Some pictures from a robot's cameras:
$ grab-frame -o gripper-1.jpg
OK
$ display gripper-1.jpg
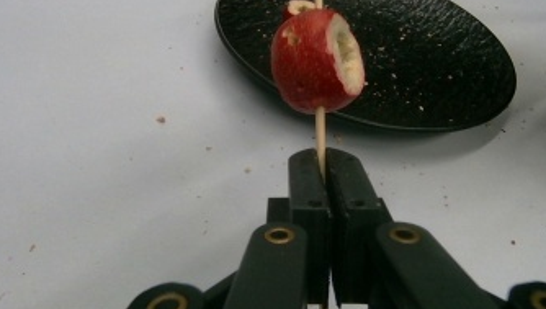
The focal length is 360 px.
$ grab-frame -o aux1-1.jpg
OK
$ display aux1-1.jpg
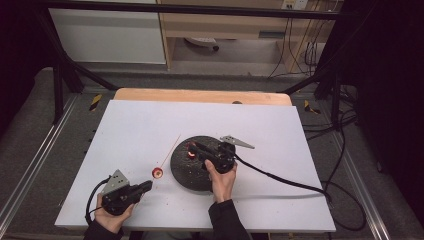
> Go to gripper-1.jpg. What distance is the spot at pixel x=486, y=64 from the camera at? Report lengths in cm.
~24.3cm
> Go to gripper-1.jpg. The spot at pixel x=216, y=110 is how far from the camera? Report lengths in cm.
~20.4cm
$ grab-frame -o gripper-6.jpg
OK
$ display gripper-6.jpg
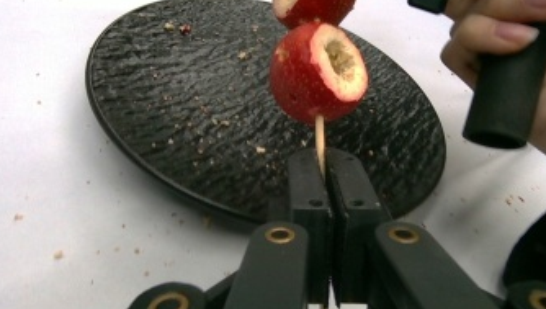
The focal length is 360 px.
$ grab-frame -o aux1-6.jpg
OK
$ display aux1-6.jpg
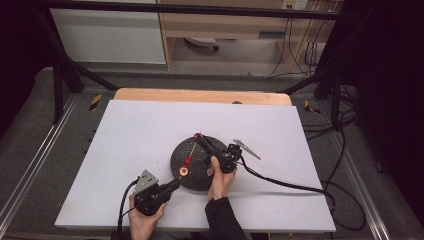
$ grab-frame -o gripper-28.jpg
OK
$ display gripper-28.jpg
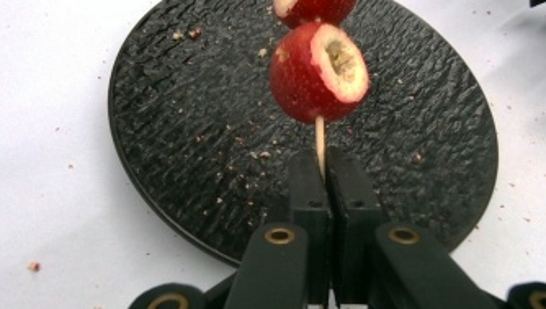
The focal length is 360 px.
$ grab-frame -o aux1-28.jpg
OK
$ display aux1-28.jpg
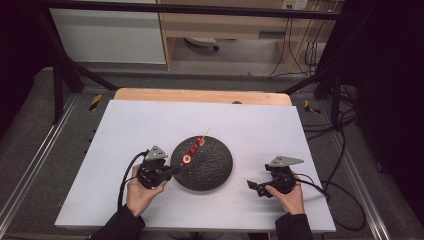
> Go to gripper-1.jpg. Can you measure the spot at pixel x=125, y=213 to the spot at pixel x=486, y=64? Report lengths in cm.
~24.7cm
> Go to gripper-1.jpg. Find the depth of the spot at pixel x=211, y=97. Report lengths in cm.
~21.1cm
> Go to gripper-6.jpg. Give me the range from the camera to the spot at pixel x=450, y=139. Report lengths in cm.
~25.6cm
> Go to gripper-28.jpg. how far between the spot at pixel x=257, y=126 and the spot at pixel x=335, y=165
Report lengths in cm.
~10.3cm
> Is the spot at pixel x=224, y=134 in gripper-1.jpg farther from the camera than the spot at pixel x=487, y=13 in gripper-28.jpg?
no
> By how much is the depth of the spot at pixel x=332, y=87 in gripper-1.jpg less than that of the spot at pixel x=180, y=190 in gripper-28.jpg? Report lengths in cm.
6.9cm
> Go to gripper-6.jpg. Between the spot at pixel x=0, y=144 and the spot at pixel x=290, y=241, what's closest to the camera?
the spot at pixel x=290, y=241
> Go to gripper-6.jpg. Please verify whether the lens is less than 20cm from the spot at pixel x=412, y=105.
no
